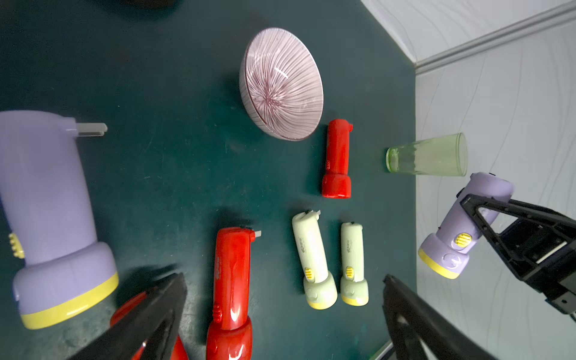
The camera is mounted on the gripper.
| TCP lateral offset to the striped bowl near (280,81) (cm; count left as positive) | +0.5 |
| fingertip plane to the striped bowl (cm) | 21.9 |
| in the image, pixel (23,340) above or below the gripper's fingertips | below |
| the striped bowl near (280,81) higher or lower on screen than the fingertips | higher |
